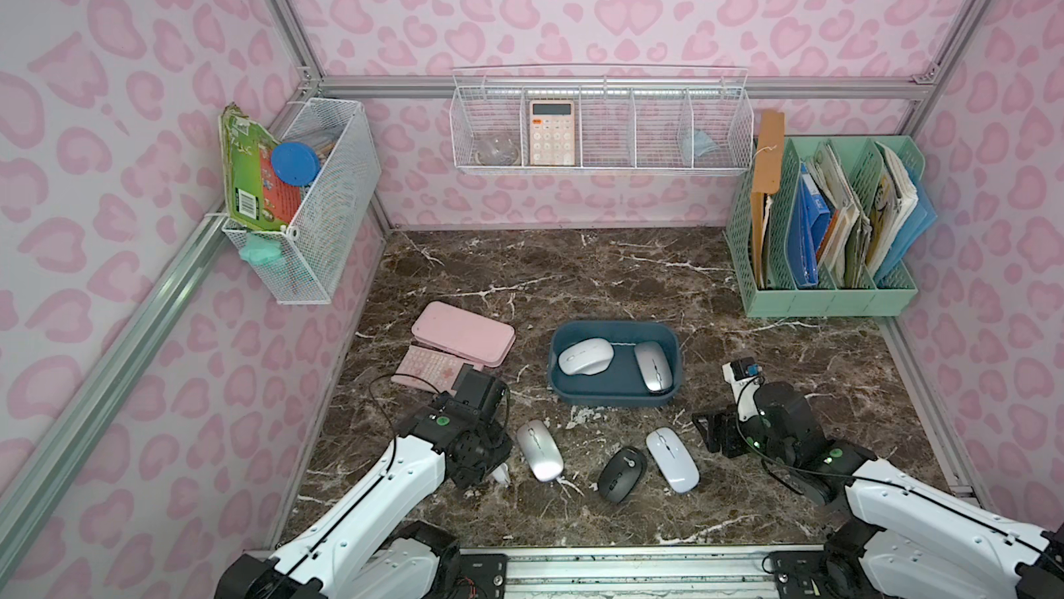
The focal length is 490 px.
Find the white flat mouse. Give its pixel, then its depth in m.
(670, 452), 0.856 m
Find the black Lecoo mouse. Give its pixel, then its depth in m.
(619, 476), 0.825 m
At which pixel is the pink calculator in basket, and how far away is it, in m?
(552, 133), 0.961 m
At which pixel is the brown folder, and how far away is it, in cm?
(767, 179), 83.5 cm
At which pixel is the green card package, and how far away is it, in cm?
(257, 199), 71.1 cm
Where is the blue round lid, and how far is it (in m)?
(296, 164), 0.762 m
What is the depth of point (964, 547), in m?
0.479
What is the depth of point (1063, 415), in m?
0.737
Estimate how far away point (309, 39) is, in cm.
90.1
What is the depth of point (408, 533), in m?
0.658
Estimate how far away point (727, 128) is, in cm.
102.4
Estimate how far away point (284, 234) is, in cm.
69.6
